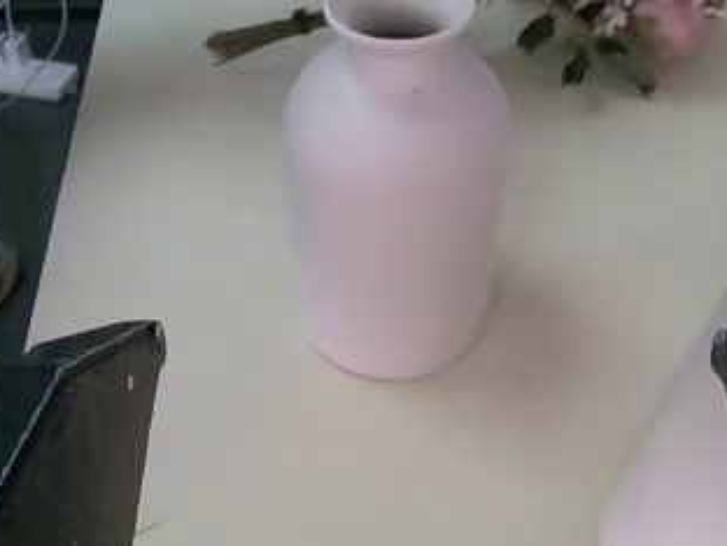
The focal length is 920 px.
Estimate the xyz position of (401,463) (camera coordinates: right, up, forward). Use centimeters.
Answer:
(1.4, -6.7, 32.6)

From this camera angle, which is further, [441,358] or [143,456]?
[441,358]

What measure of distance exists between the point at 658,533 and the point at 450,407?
100 mm

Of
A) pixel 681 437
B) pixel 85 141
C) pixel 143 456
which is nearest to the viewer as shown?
pixel 143 456

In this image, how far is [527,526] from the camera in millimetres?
310

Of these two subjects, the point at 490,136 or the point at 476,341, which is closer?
the point at 490,136

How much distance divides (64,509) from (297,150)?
0.23 meters

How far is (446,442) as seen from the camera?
1.091 feet

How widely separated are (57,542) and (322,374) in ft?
0.93

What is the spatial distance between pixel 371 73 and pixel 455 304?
0.10 metres

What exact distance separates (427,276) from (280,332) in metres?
0.08

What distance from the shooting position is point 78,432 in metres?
0.08

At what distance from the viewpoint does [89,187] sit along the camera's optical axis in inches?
16.71

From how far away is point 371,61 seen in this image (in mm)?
268

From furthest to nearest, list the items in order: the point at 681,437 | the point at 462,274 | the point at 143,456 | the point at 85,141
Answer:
1. the point at 85,141
2. the point at 462,274
3. the point at 681,437
4. the point at 143,456

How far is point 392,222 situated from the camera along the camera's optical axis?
29.1cm

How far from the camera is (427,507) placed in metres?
0.32

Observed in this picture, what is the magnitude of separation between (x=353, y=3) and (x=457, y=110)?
4.9 cm

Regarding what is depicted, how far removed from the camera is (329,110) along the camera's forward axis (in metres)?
0.28

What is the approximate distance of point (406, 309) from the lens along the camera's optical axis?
321 mm

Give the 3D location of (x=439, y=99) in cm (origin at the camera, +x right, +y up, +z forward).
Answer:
(2.3, 5.1, 27.3)

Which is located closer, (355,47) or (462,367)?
(355,47)

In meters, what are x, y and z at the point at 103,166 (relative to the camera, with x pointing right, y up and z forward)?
(-0.122, 0.050, 0.434)
